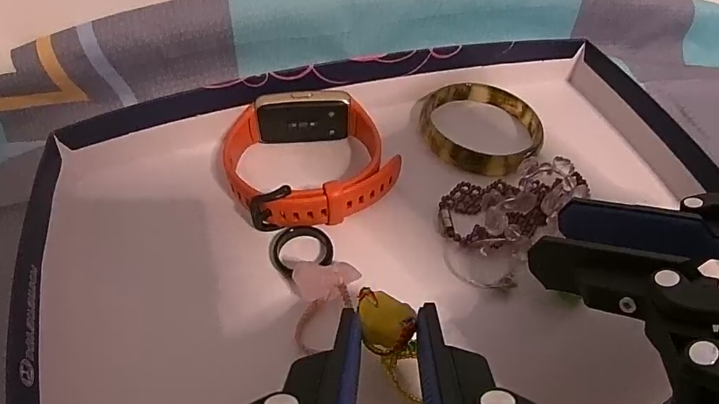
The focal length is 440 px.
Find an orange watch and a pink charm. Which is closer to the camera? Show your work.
Orange watch: at (308, 114), depth ~ 18.8 cm
Pink charm: at (319, 283), depth ~ 14.3 cm
Comparison: 14.3 < 18.8
Closer to the camera: pink charm
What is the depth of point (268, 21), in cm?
23.1
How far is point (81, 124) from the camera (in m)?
0.162
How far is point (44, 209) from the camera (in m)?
0.139
